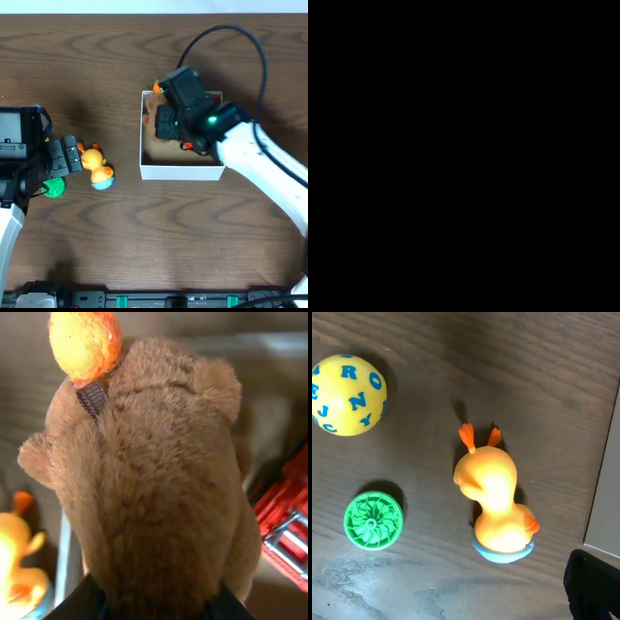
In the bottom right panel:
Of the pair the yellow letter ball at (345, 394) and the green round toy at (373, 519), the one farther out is the green round toy.
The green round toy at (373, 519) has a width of 5.1 centimeters.
